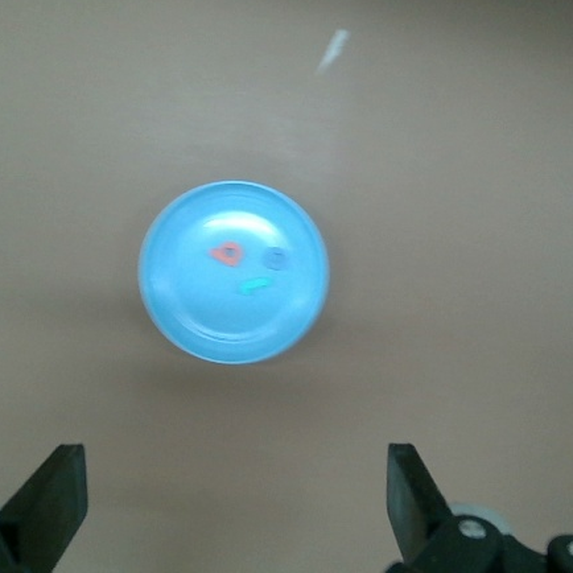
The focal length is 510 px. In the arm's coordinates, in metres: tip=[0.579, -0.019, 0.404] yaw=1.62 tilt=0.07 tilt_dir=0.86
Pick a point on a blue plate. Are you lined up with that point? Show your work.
Blue plate: pixel (233, 269)
Where the gripper would land: (243, 269)
Gap right in the image ≈ -0.012 m
Gap up in the image ≈ 0.000 m
Image right, in the arm's axes = (cos(yaw), sin(yaw)) = (cos(1.62), sin(1.62)) = (-0.049, 0.999)
Image up, in the arm's axes = (-sin(yaw), cos(yaw)) = (-0.999, -0.049)
Move = gap right × image right + gap up × image up = -0.012 × (-0.049, 0.999) + 0.000 × (-0.999, -0.049) = (0.001, -0.012) m
New position = tip + move = (0.579, -0.019) + (0.001, -0.012) = (0.580, -0.031) m
Distance to move = √(0.001² + (-0.012)²) = 0.012 m
Lined up (within 0.02 m)? 0.012 < 0.02, so yes
